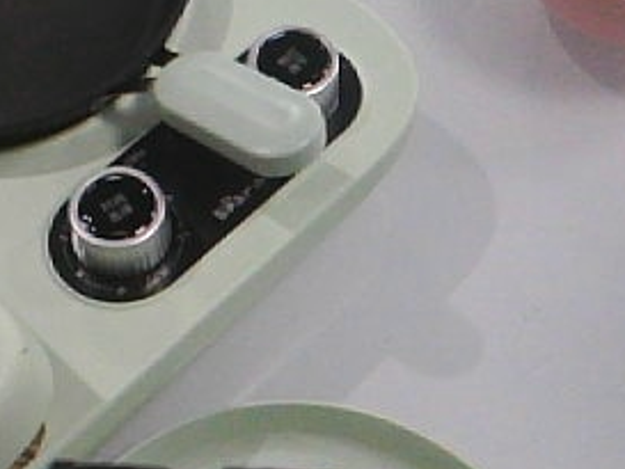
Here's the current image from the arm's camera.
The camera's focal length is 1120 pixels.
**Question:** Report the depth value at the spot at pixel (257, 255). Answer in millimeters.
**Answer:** 380

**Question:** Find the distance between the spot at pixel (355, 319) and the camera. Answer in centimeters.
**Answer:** 44

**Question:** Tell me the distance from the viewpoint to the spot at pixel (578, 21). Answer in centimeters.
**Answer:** 47

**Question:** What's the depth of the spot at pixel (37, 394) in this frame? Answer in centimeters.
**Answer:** 32

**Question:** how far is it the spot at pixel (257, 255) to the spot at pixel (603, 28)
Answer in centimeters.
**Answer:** 18

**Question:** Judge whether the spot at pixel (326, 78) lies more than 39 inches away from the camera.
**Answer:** no

